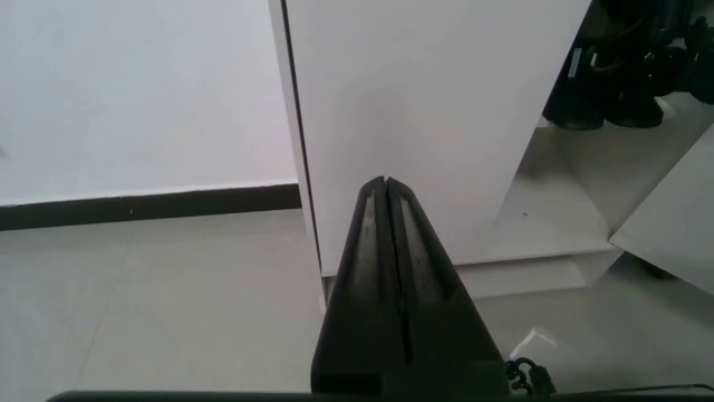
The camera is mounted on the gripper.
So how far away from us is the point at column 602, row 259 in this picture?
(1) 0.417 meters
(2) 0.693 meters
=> (2)
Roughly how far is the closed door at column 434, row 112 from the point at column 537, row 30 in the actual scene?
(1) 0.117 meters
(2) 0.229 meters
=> (1)
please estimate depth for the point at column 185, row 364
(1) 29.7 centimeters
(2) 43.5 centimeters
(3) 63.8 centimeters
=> (3)
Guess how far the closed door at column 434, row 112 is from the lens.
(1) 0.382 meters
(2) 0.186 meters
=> (1)
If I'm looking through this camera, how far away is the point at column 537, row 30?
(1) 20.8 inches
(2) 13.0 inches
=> (2)
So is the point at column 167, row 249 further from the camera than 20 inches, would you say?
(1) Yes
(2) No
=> (1)
